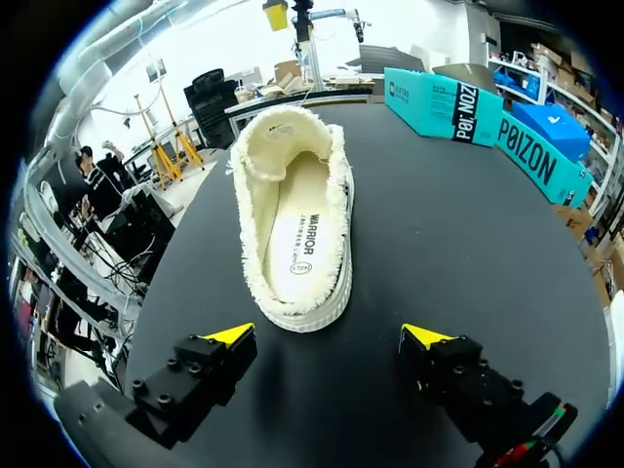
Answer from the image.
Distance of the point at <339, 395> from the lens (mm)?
Roughly 116 millimeters.
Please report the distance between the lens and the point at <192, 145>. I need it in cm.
Close to 234.6 centimeters.
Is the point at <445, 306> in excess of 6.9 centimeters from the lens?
yes
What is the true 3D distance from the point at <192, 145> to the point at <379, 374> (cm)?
I get 344.7 centimeters.
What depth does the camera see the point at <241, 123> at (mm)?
Maybe 1196 millimeters.
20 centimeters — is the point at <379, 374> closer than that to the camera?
yes
